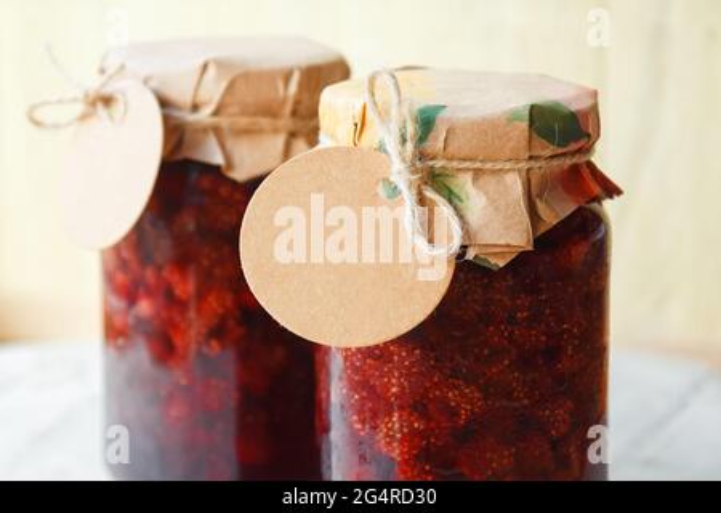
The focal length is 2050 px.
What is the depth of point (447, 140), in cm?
55.6
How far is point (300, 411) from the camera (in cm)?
67.7
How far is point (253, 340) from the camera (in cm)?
66.4
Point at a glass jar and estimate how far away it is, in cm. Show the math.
Pixel: (193, 271)
Opposite edges: (196, 476), (225, 40)
Size in pixels = √((225 − 196)² + (476 − 40)²) = 437 px
Actual size ≈ 14.1 cm
Distance from the camera = focal length × actual size / size in pixels = 2050 × 14.1 / 437 = 66.1 cm
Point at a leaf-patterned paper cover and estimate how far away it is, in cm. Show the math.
Pixel: (487, 138)
Opposite edges: (324, 90), (619, 193)
Size in pixels = √((619 − 324)² + (193 − 90)²) = 312 px
Actual size ≈ 8.6 cm
Distance from the camera = focal length × actual size / size in pixels = 2050 × 8.6 / 312 = 56.5 cm
